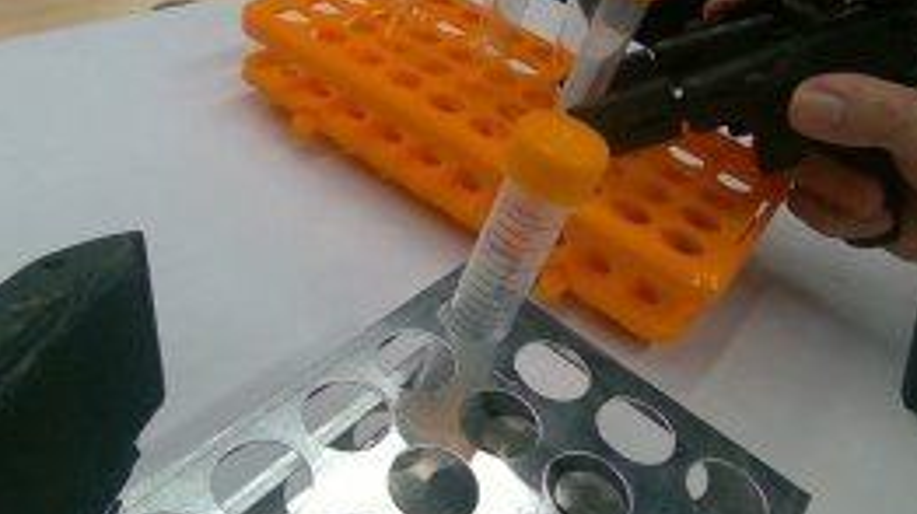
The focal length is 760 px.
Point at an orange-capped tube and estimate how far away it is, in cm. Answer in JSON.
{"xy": [558, 148], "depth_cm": 15.6}
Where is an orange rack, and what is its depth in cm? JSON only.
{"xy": [365, 64], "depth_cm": 32.9}
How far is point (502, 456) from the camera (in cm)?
16.1
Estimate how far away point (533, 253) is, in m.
0.170
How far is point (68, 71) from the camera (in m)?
0.358
